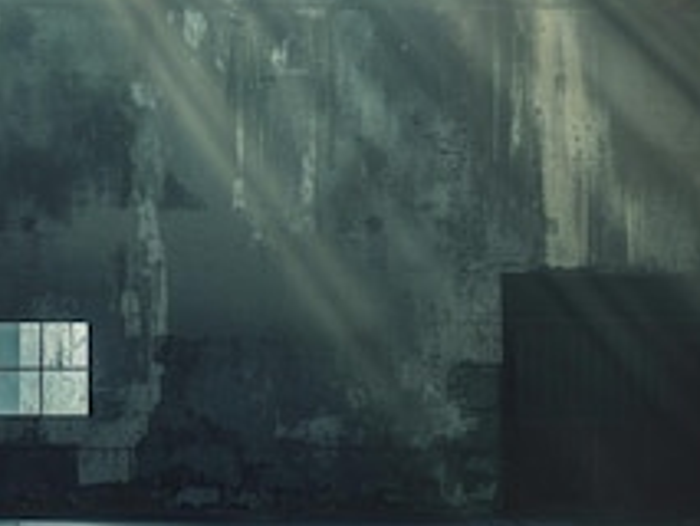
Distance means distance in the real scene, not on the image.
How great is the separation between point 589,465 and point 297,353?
3.74m

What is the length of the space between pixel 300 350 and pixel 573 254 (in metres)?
3.38

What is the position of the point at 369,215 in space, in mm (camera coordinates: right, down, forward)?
(227, -559, 19620)

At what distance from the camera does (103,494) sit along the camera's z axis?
19.2 metres

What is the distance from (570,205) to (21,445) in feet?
22.9

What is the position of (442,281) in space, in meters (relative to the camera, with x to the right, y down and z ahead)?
(1.07, 0.21, 19.54)

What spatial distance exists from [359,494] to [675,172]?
5.28 meters

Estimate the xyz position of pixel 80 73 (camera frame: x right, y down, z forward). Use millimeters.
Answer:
(-3169, -2221, 19544)

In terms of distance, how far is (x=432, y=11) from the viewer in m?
19.8

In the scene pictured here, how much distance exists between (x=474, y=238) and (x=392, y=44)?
2.49 metres

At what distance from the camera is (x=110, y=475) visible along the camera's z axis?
19.2 metres

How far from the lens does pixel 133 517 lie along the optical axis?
746 inches

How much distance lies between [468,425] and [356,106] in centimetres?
396

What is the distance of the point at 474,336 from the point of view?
1952 centimetres

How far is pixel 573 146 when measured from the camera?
779 inches

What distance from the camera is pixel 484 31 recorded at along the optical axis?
65.0ft

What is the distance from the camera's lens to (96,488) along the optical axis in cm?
1920

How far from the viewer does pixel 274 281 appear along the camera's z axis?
19.5m
